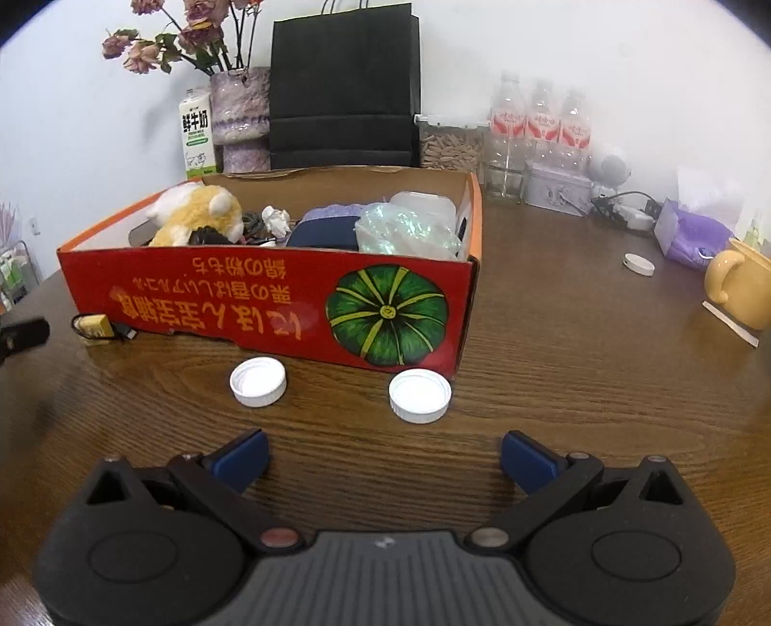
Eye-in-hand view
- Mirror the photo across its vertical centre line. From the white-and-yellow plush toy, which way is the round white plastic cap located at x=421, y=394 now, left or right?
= left
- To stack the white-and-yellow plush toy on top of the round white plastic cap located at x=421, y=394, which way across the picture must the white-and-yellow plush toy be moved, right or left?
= right
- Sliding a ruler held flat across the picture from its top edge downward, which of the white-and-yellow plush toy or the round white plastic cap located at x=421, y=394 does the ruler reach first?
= the white-and-yellow plush toy
